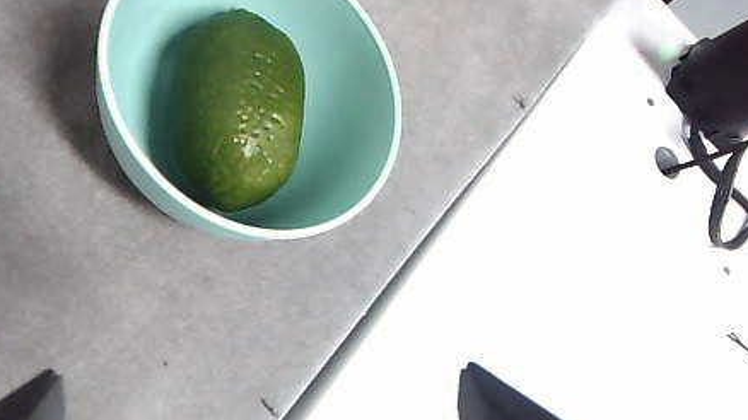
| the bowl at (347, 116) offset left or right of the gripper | 3.3 centimeters right |
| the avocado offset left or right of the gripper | 1.0 centimeters left |
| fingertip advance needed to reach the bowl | 20.7 centimeters |
